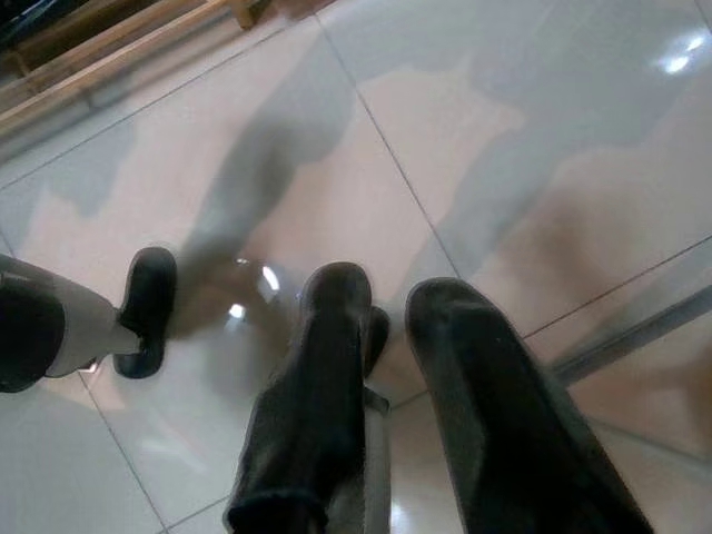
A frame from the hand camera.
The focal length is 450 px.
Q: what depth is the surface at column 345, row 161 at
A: Estimated at 26.0 inches.
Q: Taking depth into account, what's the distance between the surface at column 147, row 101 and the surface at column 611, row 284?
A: Looks like 28.5 inches.
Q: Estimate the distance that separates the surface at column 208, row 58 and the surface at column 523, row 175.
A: Somewhere around 19.3 inches.
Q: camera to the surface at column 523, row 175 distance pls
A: The depth is 25.1 inches.
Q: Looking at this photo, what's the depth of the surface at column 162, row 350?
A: It's 26.1 inches away.
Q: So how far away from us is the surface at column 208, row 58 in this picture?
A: The surface at column 208, row 58 sits about 26.1 inches away.
